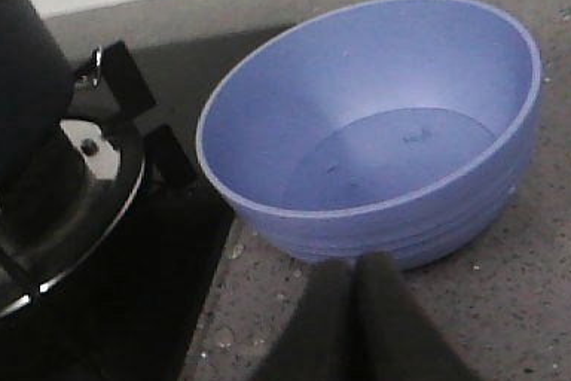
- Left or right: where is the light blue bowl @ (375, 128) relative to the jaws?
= right
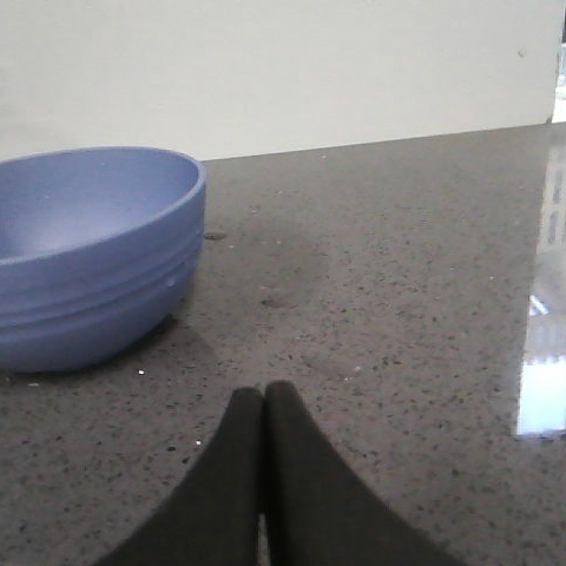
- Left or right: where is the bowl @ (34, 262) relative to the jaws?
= left
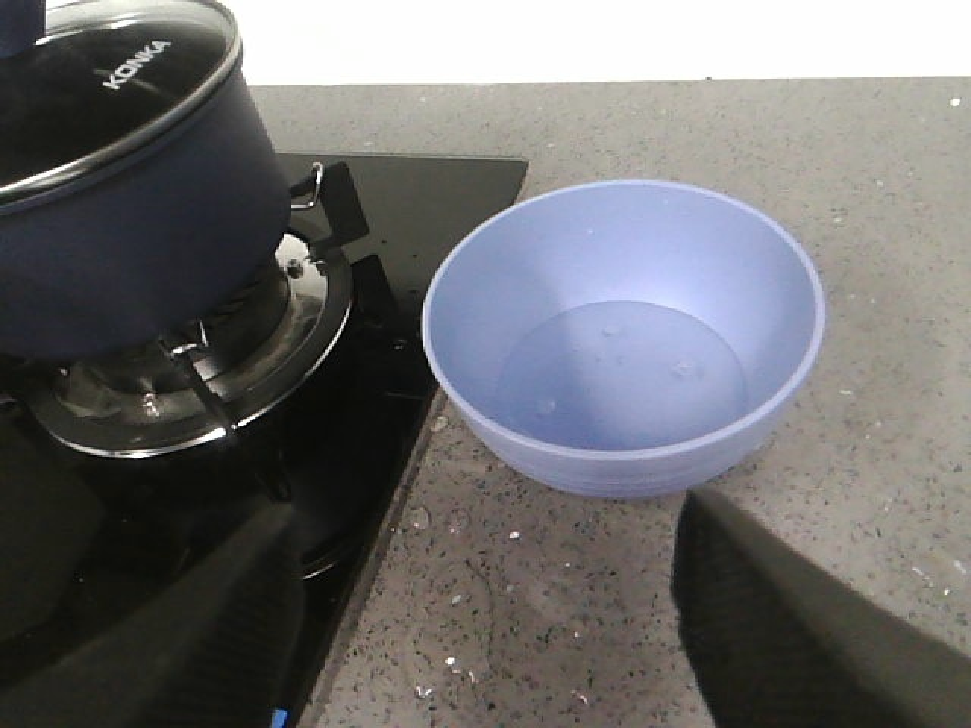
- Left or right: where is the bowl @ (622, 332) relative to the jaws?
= right
